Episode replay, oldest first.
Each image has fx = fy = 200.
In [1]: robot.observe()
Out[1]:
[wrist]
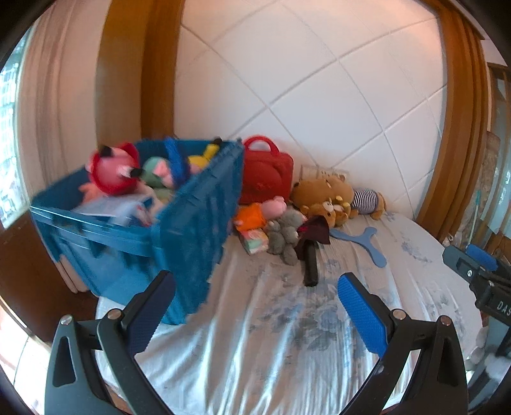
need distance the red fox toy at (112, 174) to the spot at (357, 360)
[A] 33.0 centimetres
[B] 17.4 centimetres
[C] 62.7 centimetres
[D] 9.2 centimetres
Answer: [C]
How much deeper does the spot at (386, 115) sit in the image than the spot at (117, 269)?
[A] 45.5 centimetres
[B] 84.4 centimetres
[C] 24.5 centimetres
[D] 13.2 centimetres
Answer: [A]
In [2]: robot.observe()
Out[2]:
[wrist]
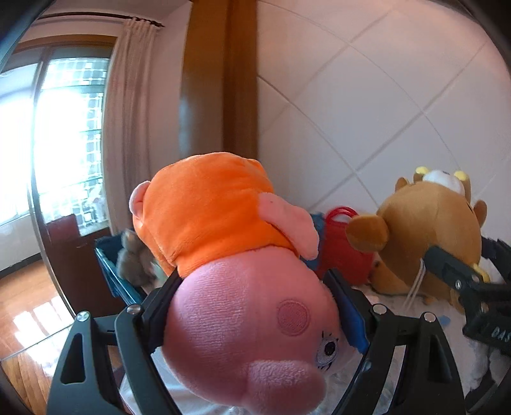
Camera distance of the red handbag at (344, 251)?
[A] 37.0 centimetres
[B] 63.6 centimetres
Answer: [B]
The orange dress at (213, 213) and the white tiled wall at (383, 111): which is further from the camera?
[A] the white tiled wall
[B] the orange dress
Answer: [A]
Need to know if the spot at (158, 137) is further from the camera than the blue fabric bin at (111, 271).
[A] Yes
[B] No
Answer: [A]
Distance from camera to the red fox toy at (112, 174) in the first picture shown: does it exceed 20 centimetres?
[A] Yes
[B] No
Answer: [A]
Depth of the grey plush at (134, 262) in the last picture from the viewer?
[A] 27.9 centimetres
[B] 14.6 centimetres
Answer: [A]
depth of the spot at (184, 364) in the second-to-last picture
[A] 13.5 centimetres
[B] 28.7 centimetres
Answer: [B]
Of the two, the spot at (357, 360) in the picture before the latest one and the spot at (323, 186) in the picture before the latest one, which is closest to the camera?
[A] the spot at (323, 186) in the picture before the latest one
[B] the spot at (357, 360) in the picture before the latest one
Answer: [B]
